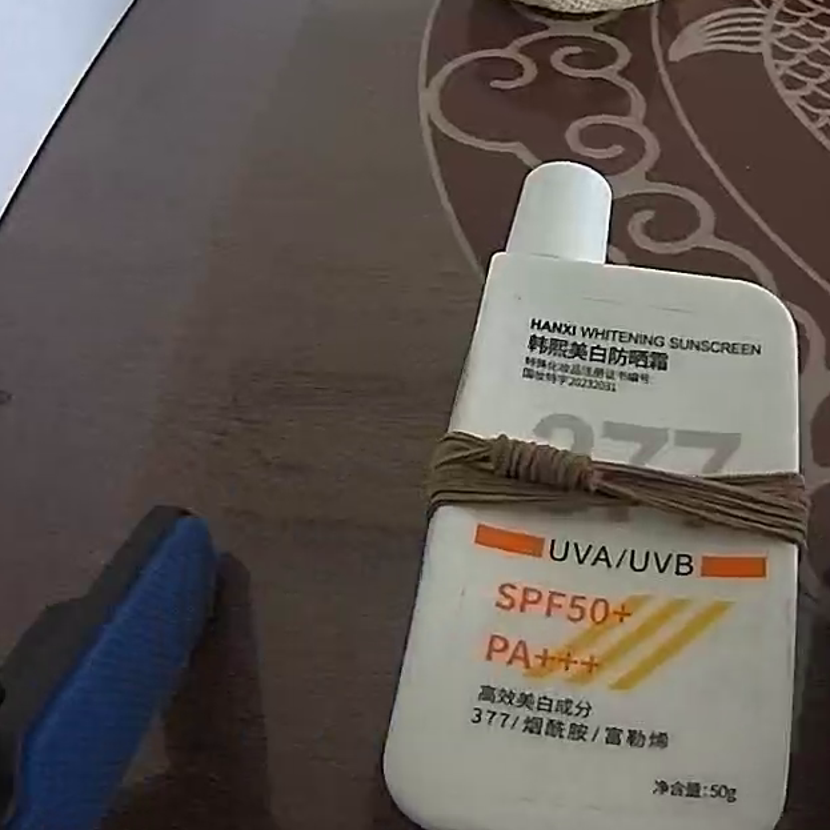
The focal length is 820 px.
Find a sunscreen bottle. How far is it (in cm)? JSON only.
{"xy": [604, 568], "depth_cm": 9.9}
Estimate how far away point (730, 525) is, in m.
0.099
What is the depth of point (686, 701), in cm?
8.8
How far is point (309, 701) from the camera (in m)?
0.104
